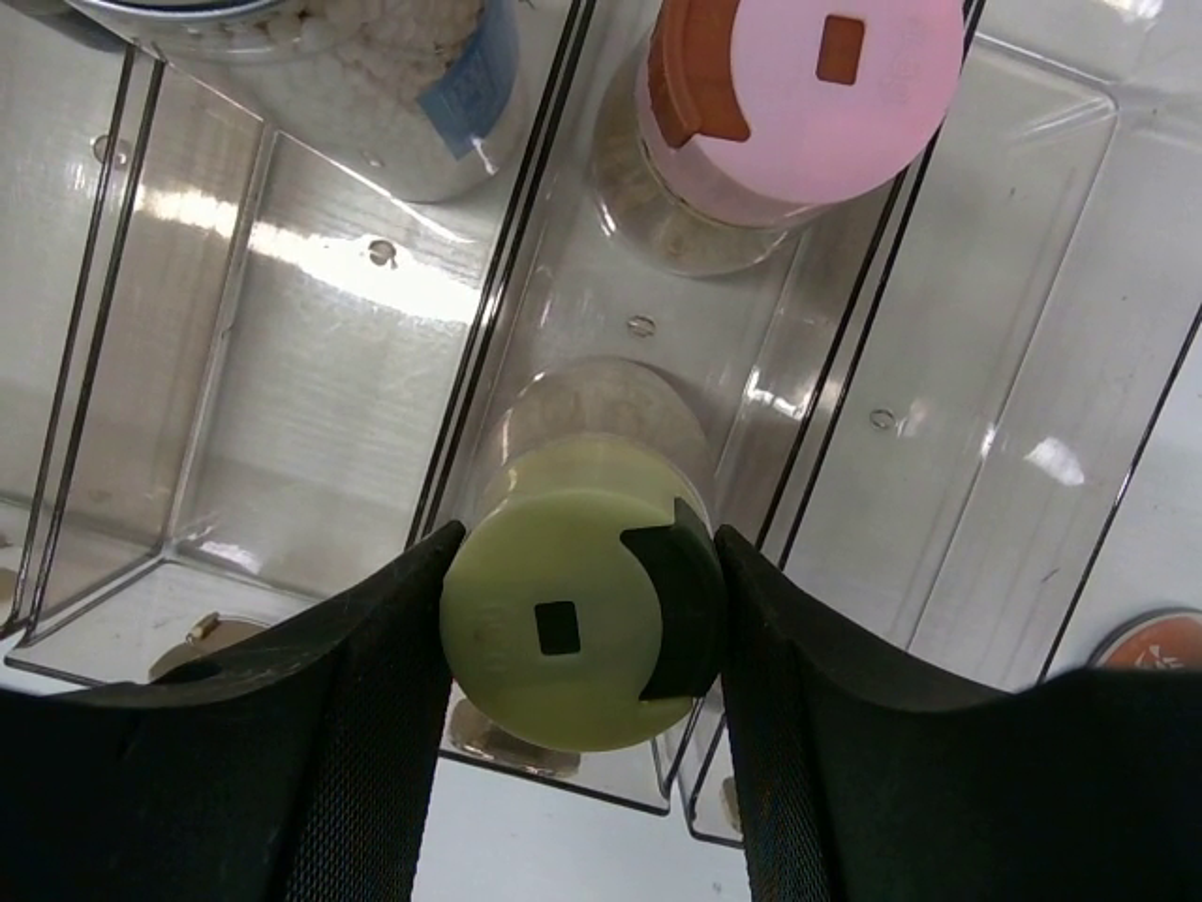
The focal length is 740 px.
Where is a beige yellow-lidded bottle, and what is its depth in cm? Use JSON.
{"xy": [547, 641], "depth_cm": 11.8}
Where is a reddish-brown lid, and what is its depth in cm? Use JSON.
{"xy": [1150, 649], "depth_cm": 23.7}
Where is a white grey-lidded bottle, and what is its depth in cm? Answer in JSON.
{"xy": [359, 77], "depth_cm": 10.6}
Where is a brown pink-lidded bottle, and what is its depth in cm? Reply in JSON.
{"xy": [799, 85], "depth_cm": 11.1}
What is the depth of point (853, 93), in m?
0.11
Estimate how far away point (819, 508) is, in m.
0.24
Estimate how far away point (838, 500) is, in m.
0.24
